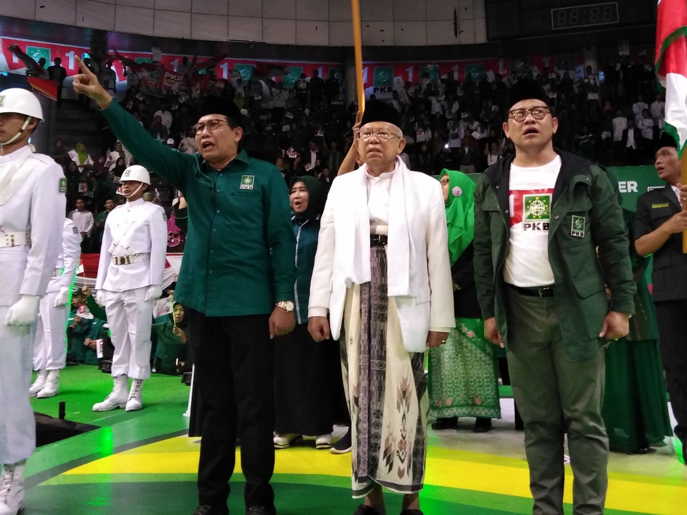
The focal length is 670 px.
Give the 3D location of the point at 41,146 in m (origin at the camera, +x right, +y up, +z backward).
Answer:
(-7.37, 2.72, -16.04)

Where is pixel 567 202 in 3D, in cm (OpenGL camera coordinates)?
(93, 23, -277)

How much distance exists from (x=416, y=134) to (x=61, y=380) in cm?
1090

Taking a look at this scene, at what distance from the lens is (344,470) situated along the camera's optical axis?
13.0ft

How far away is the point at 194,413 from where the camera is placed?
15.3ft

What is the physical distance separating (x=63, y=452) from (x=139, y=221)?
2.32m

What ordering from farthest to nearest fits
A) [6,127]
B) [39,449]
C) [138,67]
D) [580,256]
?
[138,67] > [39,449] > [6,127] > [580,256]

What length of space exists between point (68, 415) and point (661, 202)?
16.4ft

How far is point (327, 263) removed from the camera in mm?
3163

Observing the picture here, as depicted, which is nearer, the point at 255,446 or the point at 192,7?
the point at 255,446

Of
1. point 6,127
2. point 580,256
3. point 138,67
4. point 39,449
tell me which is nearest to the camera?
point 580,256

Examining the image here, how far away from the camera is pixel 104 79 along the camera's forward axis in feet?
51.7

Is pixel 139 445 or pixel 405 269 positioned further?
pixel 139 445

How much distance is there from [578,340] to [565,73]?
15.7m

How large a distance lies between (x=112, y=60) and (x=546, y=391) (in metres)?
16.5

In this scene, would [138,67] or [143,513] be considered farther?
[138,67]

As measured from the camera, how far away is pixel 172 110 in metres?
16.5

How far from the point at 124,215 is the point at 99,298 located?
32.4 inches

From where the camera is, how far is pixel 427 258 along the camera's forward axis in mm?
3063

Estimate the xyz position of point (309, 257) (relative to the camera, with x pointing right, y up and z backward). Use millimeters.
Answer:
(-224, 3, -4426)

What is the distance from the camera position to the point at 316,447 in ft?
14.9

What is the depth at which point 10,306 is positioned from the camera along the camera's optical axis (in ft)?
10.4

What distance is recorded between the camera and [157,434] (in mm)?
4994
